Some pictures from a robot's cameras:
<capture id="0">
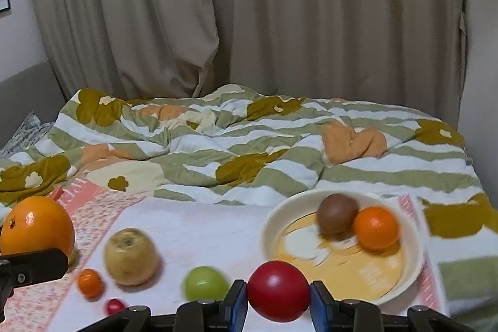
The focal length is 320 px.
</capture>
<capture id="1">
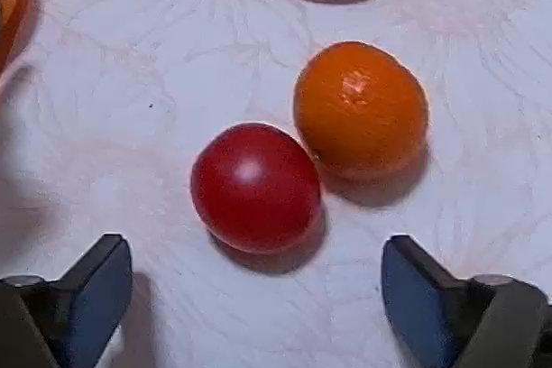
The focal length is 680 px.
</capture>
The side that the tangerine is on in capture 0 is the right.
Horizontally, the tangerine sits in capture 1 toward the right.
